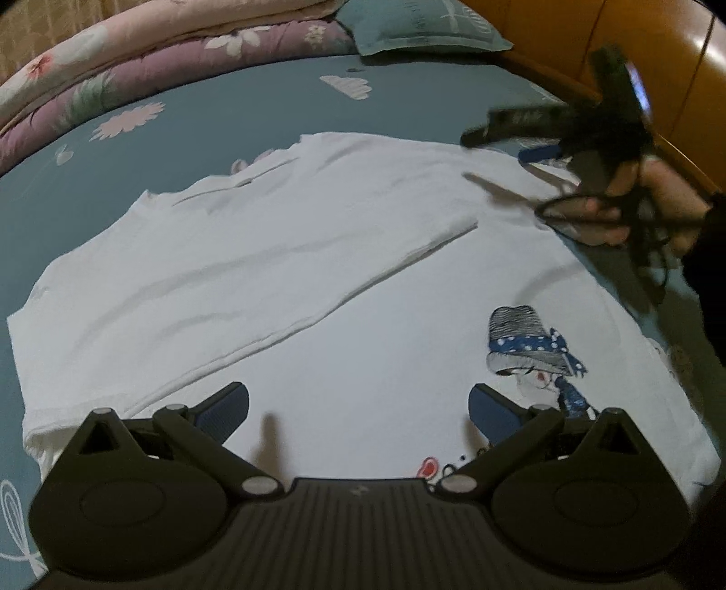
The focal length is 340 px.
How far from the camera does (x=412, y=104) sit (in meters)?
0.442

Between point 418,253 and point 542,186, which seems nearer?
point 418,253

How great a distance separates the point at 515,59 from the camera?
2.090 ft

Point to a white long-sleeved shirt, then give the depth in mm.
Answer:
(318, 280), 232 mm

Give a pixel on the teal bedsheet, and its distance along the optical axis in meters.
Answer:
(227,119), 0.394 meters

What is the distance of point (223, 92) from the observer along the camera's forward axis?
46.9cm

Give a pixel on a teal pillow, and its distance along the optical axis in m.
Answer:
[426,27], 0.554 m

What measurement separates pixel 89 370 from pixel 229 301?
11.7cm

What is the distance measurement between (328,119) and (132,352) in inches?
14.14

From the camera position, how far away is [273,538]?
46 mm

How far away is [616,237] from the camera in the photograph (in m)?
0.235

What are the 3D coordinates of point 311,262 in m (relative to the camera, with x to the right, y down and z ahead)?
(-0.035, -0.032, 0.241)

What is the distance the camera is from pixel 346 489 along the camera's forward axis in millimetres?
62

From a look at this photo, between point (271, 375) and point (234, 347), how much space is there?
0.101ft

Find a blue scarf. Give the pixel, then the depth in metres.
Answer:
(574, 399), 0.189 metres

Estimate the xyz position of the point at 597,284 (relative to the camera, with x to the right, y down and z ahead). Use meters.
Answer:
(0.210, -0.020, 0.245)

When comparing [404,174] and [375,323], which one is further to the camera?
[404,174]

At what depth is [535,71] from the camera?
610mm

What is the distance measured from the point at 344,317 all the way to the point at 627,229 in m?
0.252

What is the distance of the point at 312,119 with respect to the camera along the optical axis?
1.277ft

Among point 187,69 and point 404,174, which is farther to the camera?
point 187,69

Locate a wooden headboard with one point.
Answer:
(658, 67)
